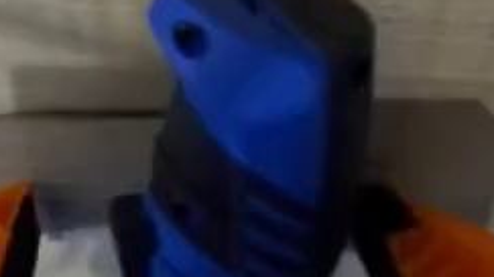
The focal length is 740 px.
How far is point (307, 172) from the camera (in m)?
0.146
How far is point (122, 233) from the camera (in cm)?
17.4
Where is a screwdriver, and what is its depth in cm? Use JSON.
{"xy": [234, 208], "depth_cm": 15.2}
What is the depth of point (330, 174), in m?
0.150
